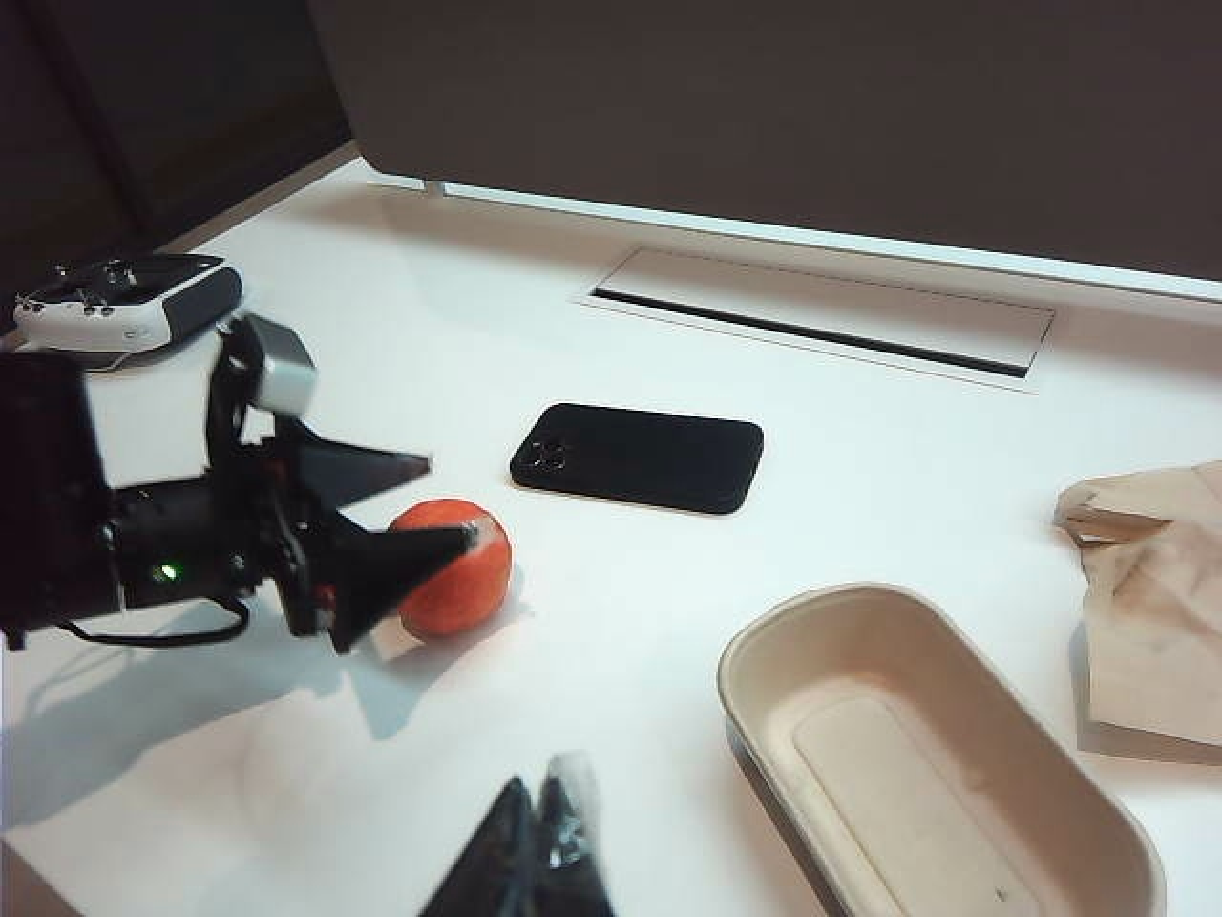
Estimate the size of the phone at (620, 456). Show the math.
True size: about 16.6 cm
Opposite edges: (520, 446), (755, 470)
Size in pixels = sqrt((755 - 520)^2 + (470 - 446)^2) = 236 px
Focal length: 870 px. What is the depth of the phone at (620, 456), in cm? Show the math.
Depth = focal length * true size / size in pixels = 870 * 16.6 / 236 = 61.2 cm
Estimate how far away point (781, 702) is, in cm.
42.8
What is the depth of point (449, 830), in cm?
41.1
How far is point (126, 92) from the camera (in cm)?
253.3
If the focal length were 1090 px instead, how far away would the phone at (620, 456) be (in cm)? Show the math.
Depth = focal length * true size / size in pixels = 1090 * 16.6 / 236 = 76.7 cm
